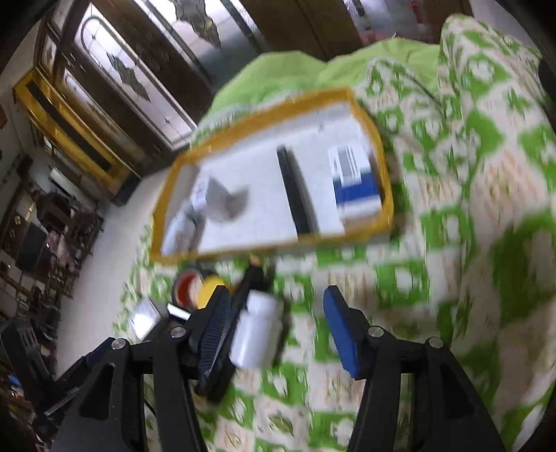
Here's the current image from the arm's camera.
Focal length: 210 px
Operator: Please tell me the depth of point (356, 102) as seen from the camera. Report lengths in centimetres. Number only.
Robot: 18.8
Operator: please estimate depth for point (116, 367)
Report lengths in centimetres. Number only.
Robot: 4.7
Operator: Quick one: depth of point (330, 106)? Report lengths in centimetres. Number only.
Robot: 22.8
